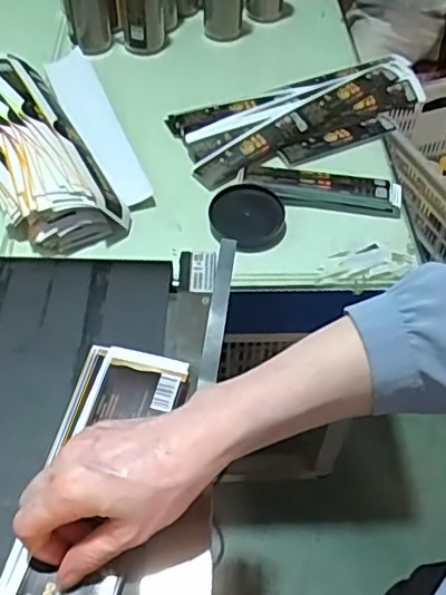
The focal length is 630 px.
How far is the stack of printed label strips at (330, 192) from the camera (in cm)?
81.4
